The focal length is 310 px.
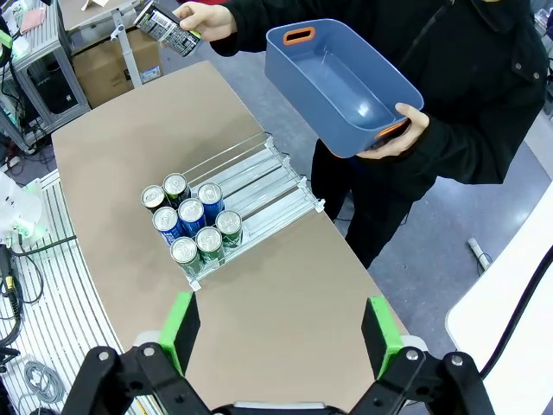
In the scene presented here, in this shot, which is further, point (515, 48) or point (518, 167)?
point (518, 167)

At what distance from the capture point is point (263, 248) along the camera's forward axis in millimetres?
737

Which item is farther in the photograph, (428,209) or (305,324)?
(428,209)

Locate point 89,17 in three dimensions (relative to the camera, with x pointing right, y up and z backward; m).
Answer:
(-0.955, 1.022, -1.151)

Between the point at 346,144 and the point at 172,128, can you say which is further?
the point at 172,128

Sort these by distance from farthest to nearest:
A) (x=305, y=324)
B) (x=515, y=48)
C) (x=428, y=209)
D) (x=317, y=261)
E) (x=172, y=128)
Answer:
1. (x=428, y=209)
2. (x=172, y=128)
3. (x=317, y=261)
4. (x=305, y=324)
5. (x=515, y=48)

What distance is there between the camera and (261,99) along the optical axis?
6.704 ft

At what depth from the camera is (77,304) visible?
2.462ft

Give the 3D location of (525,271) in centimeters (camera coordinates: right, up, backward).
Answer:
(84.4, -18.5, -79.4)

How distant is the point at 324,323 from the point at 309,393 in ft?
0.55

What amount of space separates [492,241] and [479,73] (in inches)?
73.84

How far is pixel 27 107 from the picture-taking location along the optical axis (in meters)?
1.48

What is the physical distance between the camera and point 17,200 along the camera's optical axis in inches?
27.71

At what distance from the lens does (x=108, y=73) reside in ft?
5.50

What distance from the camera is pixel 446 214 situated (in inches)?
74.65

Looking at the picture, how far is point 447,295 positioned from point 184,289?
167.0 centimetres

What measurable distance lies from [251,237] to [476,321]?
67.5 centimetres

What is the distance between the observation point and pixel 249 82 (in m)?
2.09

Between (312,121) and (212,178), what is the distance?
0.34 m

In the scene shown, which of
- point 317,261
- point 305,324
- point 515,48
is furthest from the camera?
point 317,261

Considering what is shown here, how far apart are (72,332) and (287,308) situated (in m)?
0.62

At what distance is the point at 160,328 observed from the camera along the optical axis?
25.22 inches

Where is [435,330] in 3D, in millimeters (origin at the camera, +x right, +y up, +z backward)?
(959, -680, -1606)
